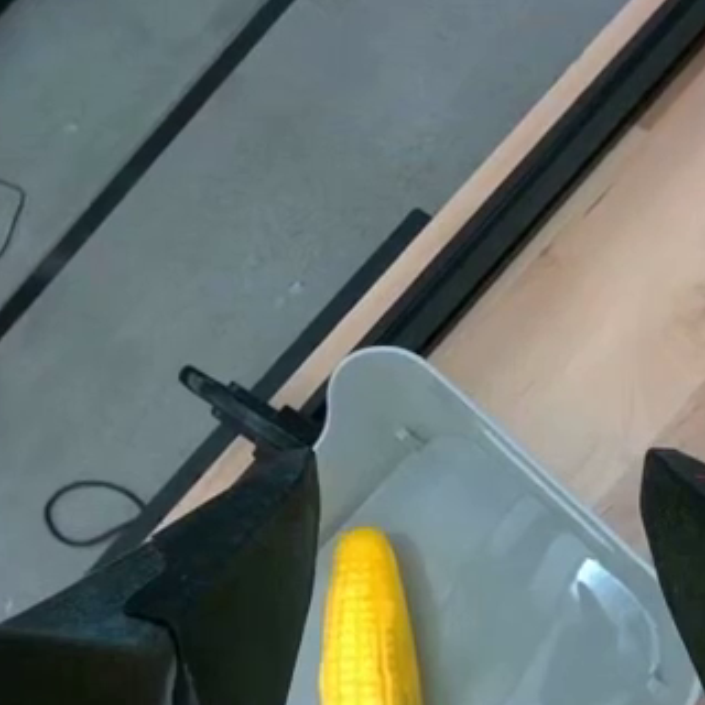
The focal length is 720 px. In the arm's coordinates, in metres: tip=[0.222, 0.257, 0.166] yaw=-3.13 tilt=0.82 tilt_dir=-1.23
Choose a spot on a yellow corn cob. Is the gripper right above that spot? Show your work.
Yellow corn cob: pixel (371, 692)
Spot straight below the gripper: (597, 597)
Offset right in the picture ≈ -0.075 m
Offset up in the picture ≈ -0.031 m
Picture right, in the arm's axes = (cos(yaw), sin(yaw)) = (cos(-3.13), sin(-3.13)) = (-1.000, -0.012)
Picture up, in the arm's axes = (-sin(yaw), cos(yaw)) = (0.012, -1.000)
Move = offset right × picture right + offset up × picture up = -0.075 × (-1.000, -0.012) + (-0.031) × (0.012, -1.000) = (0.075, 0.032) m
Goal = tip + move = (0.222, 0.257) + (0.075, 0.032) = (0.297, 0.289) m
Length of the move = √(0.075² + 0.032²) = 0.082 m
Lined up (within 0.02 m)? 0.082 ≥ 0.02, so no
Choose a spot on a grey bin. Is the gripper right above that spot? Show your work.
Grey bin: pixel (551, 655)
Spot straight below the gripper: (597, 597)
Offset right in the picture ≈ -0.019 m
Offset up in the picture ≈ -0.019 m
Picture right, in the arm's axes = (cos(yaw), sin(yaw)) = (cos(-3.13), sin(-3.13)) = (-1.000, -0.012)
Picture up, in the arm's axes = (-sin(yaw), cos(yaw)) = (0.012, -1.000)
Move = offset right × picture right + offset up × picture up = -0.019 × (-1.000, -0.012) + (-0.019) × (0.012, -1.000) = (0.019, 0.019) m
Goal = tip + move = (0.222, 0.257) + (0.019, 0.019) = (0.241, 0.276) m
Length of the move = √(0.019² + 0.019²) = 0.027 m
Lined up (within 0.02 m)? 0.027 ≥ 0.02, so no
